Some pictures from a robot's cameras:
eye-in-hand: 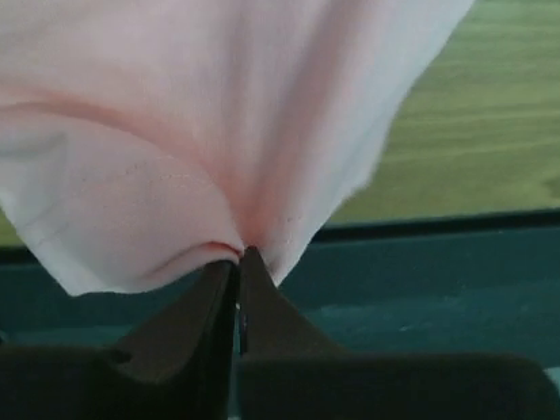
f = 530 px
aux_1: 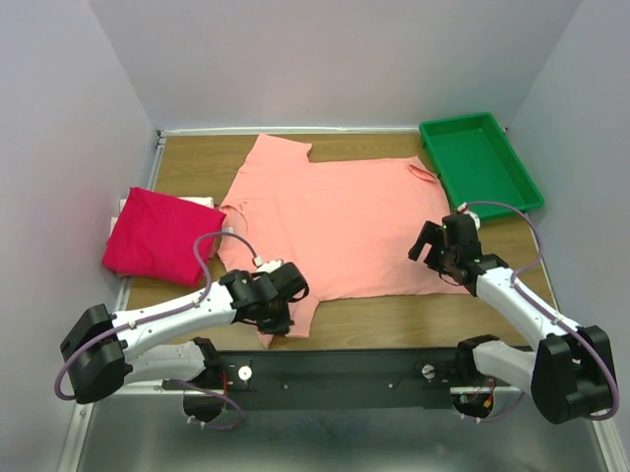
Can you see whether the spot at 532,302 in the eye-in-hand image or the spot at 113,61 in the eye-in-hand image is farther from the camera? the spot at 532,302 in the eye-in-hand image
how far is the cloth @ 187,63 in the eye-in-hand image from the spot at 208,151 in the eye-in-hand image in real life approximately 2.7 cm
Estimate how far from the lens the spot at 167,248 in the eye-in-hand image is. approximately 15.6 cm
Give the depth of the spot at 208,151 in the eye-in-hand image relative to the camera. approximately 15.9 cm
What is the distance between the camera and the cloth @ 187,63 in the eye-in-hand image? approximately 14.9 cm
